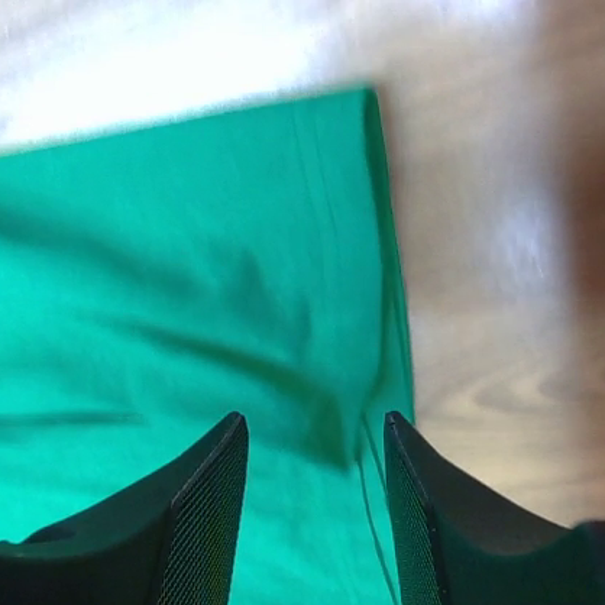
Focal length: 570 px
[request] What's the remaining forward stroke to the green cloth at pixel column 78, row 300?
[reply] 6.3 cm.
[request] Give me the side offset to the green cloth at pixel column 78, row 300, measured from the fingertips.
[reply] Left by 8.5 cm.
